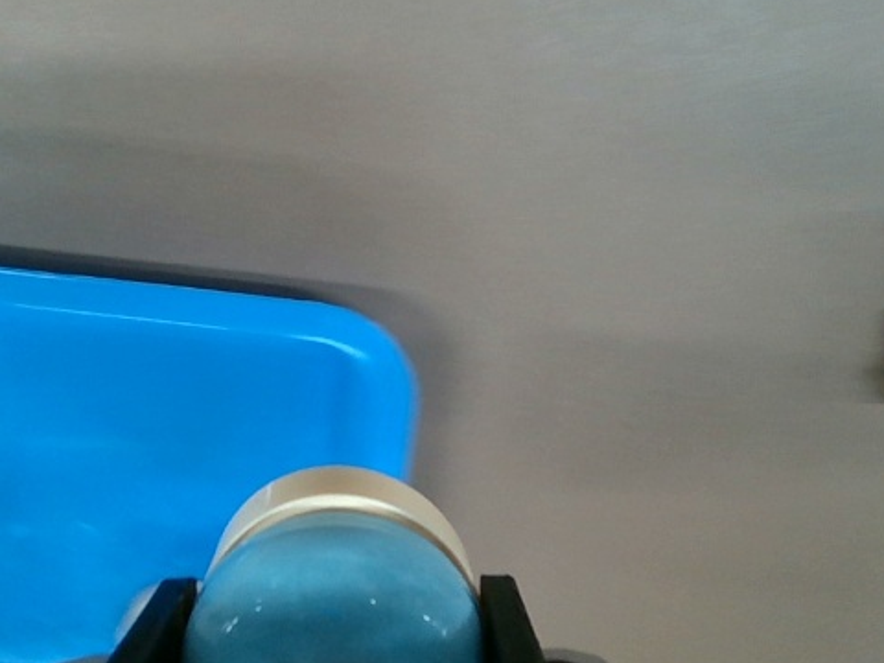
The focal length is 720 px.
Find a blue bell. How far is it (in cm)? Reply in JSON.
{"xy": [334, 621], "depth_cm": 12.1}
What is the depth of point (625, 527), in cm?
30.7
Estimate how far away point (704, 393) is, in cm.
28.2
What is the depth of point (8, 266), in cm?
27.4
